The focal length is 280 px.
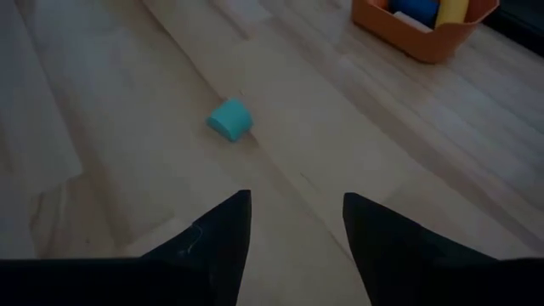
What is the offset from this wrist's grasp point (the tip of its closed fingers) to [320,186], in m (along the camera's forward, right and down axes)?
(0.130, 0.028, 0.008)

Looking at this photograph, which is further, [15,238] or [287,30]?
[287,30]

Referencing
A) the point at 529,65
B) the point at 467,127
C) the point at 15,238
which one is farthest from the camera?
the point at 529,65

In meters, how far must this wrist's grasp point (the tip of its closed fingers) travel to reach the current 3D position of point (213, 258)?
0.053

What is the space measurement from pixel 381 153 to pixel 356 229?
187 mm

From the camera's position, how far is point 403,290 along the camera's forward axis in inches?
2.61

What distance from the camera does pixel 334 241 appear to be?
0.215m

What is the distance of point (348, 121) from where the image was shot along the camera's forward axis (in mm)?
280

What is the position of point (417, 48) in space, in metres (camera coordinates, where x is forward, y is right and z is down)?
(0.322, 0.167, -0.126)

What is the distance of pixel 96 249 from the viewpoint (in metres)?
0.201

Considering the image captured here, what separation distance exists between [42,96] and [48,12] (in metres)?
0.154

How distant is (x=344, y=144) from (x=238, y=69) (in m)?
0.147

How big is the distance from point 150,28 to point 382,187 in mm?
329

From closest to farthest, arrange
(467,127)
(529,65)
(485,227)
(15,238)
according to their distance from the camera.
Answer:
(15,238)
(485,227)
(467,127)
(529,65)

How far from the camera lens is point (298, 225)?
0.721 feet

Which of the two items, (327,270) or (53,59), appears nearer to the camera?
(327,270)

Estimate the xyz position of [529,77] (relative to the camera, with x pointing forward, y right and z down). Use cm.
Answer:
(33.4, 30.9, -9.5)

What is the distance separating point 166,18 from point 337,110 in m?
0.255

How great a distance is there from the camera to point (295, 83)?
1.000ft

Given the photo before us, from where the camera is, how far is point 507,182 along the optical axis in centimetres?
25.2

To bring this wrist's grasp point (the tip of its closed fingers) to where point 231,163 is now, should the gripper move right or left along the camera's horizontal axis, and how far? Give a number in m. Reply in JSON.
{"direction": "left", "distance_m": 0.049}

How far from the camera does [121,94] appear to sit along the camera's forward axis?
283 millimetres

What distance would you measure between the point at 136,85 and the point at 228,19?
0.154 m

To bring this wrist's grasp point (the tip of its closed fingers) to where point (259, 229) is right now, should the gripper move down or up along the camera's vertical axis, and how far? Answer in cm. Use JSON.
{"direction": "down", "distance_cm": 3.9}

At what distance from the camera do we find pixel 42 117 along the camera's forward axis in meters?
0.261

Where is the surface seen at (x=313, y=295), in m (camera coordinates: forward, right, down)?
(0.194, 0.027, 0.098)
